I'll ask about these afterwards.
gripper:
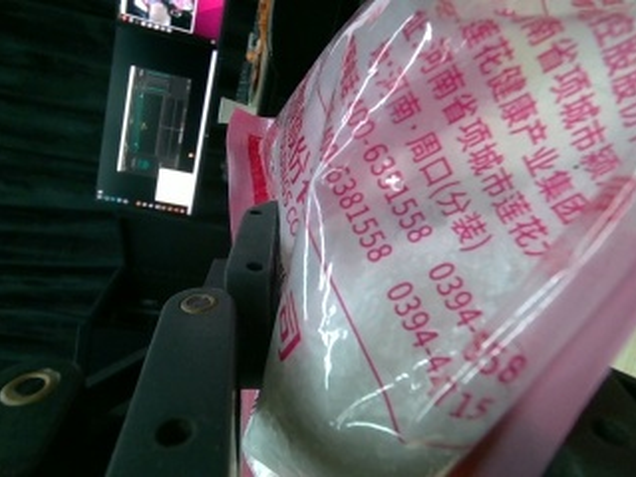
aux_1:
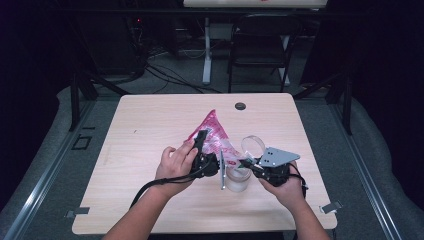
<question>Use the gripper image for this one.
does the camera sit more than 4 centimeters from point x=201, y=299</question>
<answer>yes</answer>
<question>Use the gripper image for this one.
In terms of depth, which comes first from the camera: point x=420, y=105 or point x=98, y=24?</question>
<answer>point x=420, y=105</answer>
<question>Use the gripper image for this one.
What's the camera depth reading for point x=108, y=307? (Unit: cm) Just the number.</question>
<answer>167.6</answer>
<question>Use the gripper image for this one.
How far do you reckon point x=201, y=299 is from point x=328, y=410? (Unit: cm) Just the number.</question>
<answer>3.2</answer>
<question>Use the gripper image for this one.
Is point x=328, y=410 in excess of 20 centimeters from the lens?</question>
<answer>no</answer>
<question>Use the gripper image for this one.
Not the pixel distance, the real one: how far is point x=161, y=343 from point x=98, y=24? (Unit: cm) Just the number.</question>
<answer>225.1</answer>
